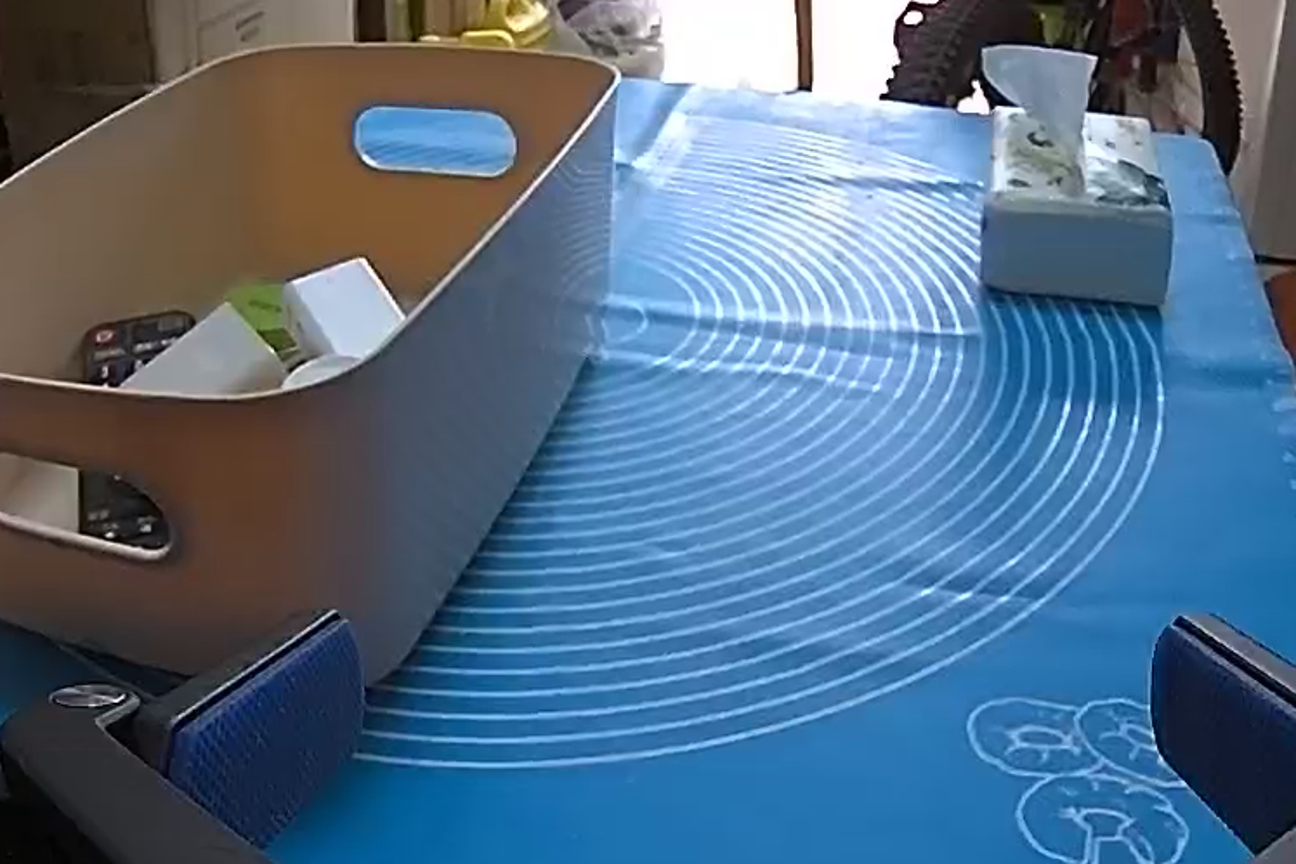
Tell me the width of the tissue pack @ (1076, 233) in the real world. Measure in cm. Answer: The span of the tissue pack @ (1076, 233) from edge to edge is 8.9 cm.
